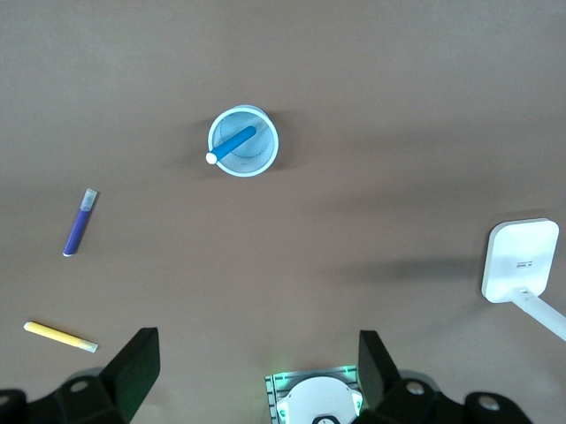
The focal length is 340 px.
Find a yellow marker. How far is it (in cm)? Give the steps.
Pixel: (30, 326)
Edges: (25, 324), (96, 348)
Apparent span = √((96 − 25)² + (348 − 324)²) = 75 px
Physical span ≈ 13.3 cm
Depth = focal length × physical span / apparent span = 340 × 13.3 / 75 = 60.3 cm
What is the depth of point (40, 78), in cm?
48.8
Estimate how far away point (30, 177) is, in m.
0.541
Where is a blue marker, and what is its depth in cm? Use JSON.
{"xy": [81, 220], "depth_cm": 56.1}
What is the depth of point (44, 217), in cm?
56.6
